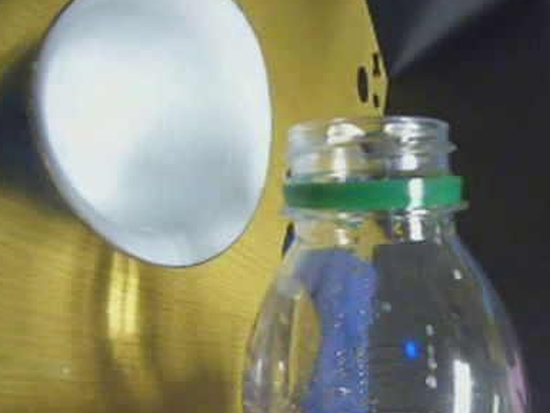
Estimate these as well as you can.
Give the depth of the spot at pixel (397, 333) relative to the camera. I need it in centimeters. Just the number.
7.6
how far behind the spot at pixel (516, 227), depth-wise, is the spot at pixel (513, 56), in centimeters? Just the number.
8.2
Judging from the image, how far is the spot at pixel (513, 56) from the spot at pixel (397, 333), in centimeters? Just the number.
53.8
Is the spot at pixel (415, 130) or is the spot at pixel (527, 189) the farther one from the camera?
spot at pixel (527, 189)
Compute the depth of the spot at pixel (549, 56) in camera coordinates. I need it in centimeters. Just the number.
45.2
